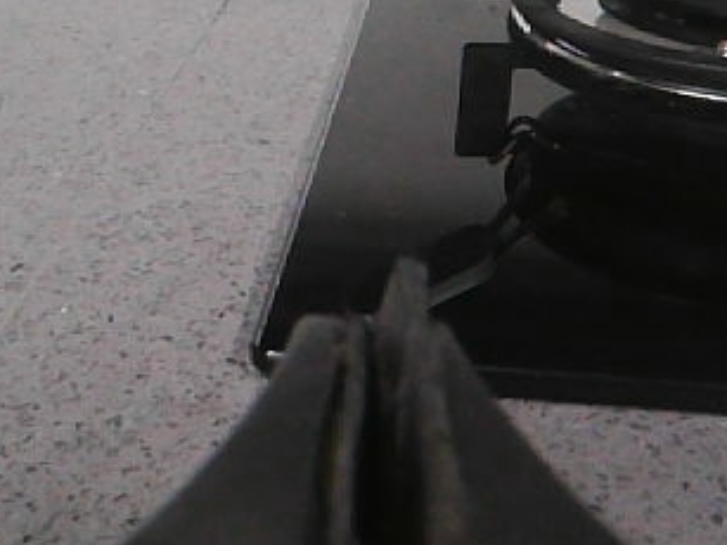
Say the depth of the point at (275, 252). Give it in millimeters. No need to be exact. Say it as you would aloud.
Answer: Three hundred one millimetres.
Which of these two is further from the camera: the point at (697, 162), the point at (593, 261)?
Answer: The point at (697, 162).
Depth reading at the point at (415, 434) in millimeters? No need to be exact. Say it as you would aloud.
Answer: Ninety-two millimetres.
What distance is the point at (621, 143) from the camera at in millimeters? No need to be exact. Say it as you would aloud.
Answer: Three hundred fifty millimetres.
How far away from the viewer does the point at (3, 114) sit in millimeters? No need to be exact. Say it as you would aloud.
Answer: Three hundred seventy-four millimetres.
Now find how far the point at (621, 143) is from the point at (415, 434). Give it in millimeters. No need to be exact. Say it as you would aloud.
Answer: Two hundred seventy-three millimetres.
From the viewpoint of this shot, is the point at (223, 105) under 800 millimetres away?
Answer: Yes.
